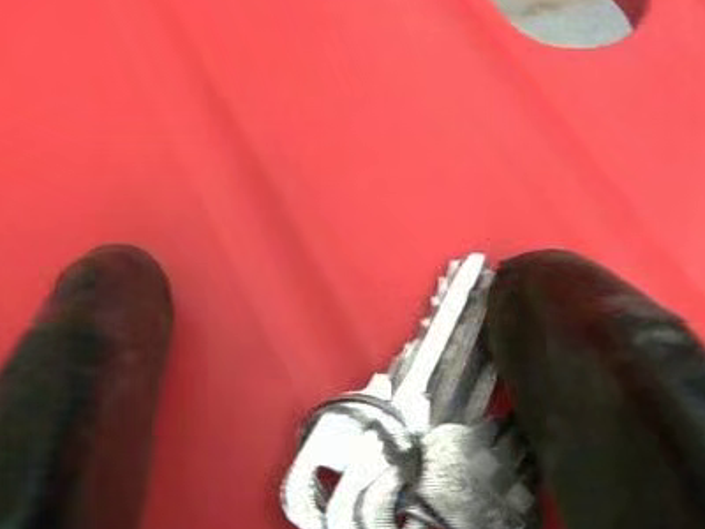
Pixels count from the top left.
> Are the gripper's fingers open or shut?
Open
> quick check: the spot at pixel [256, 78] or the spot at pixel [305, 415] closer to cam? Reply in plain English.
That would be the spot at pixel [305, 415].
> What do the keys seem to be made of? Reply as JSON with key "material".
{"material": "metal"}
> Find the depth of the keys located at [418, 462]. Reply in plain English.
The depth is 9.0 cm.
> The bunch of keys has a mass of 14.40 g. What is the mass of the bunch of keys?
14.40 g
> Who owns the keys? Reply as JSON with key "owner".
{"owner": "can't tell from the photo"}
